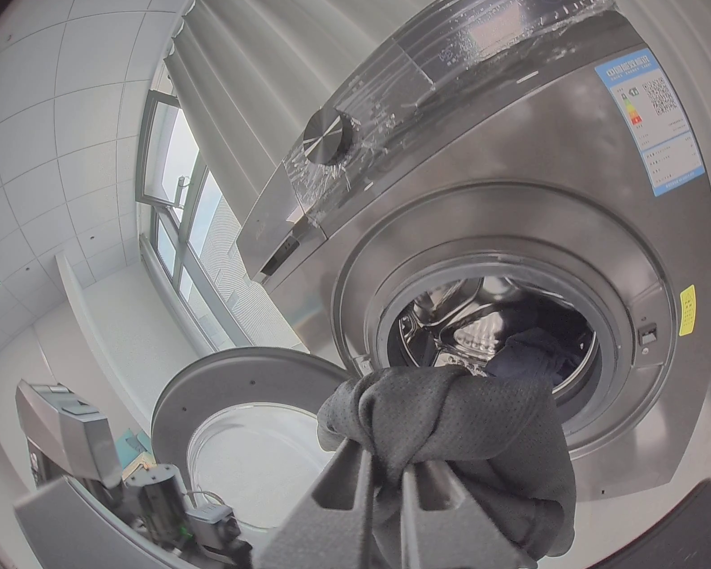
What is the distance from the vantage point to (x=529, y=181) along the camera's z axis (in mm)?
146

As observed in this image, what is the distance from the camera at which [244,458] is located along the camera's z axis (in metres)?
0.278

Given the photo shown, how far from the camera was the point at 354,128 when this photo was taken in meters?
0.200

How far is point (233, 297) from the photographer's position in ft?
7.613

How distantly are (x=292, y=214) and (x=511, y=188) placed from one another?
243mm

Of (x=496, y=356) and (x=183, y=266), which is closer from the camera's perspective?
(x=496, y=356)

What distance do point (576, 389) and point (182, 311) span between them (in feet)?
13.672

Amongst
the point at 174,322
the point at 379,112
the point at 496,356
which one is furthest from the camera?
the point at 174,322

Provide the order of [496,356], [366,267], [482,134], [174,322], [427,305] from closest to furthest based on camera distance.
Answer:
[482,134], [366,267], [496,356], [427,305], [174,322]

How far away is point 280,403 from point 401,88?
0.411m

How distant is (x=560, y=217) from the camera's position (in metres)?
0.146

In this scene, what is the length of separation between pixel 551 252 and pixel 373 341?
25.2cm

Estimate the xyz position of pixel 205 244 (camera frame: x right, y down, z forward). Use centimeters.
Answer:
(-158.3, -43.5, 224.0)

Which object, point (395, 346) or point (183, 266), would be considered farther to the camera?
point (183, 266)

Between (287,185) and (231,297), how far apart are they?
2.460 meters

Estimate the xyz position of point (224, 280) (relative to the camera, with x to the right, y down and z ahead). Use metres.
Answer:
(-1.386, -0.059, 2.312)

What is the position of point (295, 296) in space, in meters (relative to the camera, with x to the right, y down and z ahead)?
(-0.098, 0.018, 0.376)

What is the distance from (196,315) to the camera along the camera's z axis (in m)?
3.153

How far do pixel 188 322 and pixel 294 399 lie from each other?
3753 millimetres

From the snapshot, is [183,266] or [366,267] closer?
[366,267]

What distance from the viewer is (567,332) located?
1.272 ft

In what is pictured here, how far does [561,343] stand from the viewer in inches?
14.10

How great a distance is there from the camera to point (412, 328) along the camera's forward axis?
642mm
